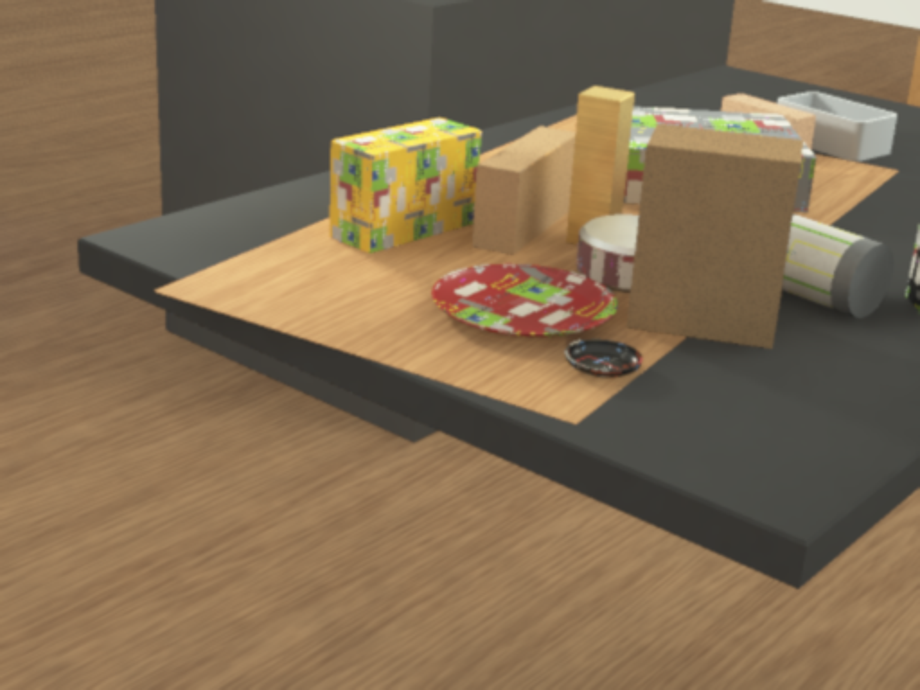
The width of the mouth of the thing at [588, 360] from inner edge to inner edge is 5 cm.
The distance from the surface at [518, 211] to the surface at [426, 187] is 8 cm.
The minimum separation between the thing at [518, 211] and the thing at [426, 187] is 2 cm.
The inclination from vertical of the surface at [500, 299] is 90°.
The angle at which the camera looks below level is 24°.
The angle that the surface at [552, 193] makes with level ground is 90°.
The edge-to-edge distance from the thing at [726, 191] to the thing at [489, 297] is 1 cm.
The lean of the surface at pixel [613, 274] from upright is 0°.
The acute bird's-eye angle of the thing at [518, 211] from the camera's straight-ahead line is 23°.
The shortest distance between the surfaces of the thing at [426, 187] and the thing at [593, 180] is 8 cm.
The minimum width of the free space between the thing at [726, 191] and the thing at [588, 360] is 5 cm.
